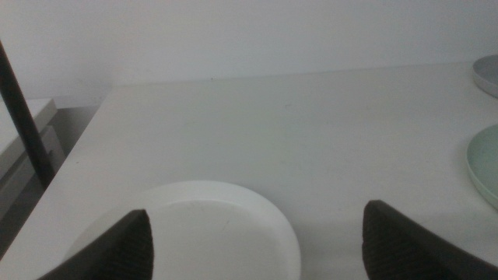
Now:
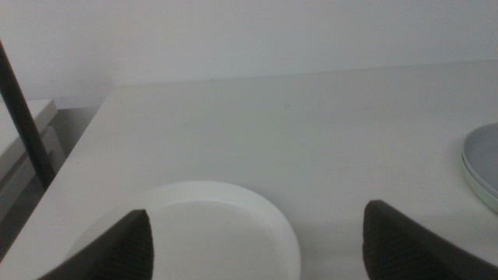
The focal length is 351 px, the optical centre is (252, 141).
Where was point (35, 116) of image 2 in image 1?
[34, 115]
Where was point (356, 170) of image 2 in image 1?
[357, 170]
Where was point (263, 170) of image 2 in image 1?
[263, 170]
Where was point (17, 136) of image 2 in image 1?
[17, 135]
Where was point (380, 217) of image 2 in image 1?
on the gripper
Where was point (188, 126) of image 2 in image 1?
[188, 125]
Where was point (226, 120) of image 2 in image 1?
[226, 119]
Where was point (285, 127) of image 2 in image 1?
[286, 126]
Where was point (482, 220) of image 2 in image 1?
[483, 220]
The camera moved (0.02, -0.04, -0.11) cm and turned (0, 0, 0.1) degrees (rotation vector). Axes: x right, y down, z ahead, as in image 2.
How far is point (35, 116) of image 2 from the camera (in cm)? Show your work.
Match in image 1: (34, 115)
Lens distortion: small
Without the rotation = (34, 115) rotated by (0, 0, -0.1) degrees = (34, 115)
Shift in x = 34 - 35 = -1 px, too small to triangulate
Depth ≈ 53.8 cm
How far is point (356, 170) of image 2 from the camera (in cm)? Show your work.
Match in image 1: (357, 170)
Lens distortion: small
Without the rotation = (357, 170) rotated by (0, 0, -0.1) degrees = (357, 170)
Shift in x = 357 - 356 = 1 px, too small to triangulate
Depth ≈ 37.5 cm
